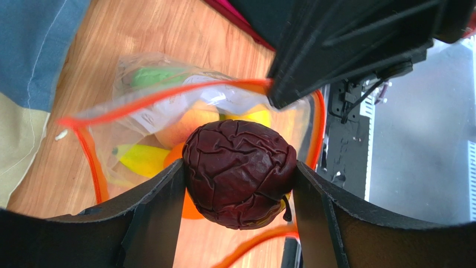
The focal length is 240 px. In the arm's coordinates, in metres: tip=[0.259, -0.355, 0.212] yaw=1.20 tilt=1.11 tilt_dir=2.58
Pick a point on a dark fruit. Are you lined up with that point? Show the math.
Dark fruit: at (238, 155)
Where the gripper would land, going straight down: (240, 167)
Error right in the image ≈ -0.011 m
Error up in the image ≈ 0.003 m
Image right, in the arm's axes = (cos(yaw), sin(yaw)) = (cos(1.20), sin(1.20)) = (0.362, 0.932)
Image up, in the arm's axes = (-sin(yaw), cos(yaw)) = (-0.932, 0.362)
Move = error right × image right + error up × image up = -0.011 × (0.362, 0.932) + 0.003 × (-0.932, 0.362) = (-0.007, -0.009) m
Target = tip + move = (0.259, -0.355) + (-0.007, -0.009) = (0.252, -0.364) m
Length of the move = √((-0.007)² + (-0.009)²) = 0.011 m
Lined up (within 0.02 m)? 0.011 < 0.02, so yes
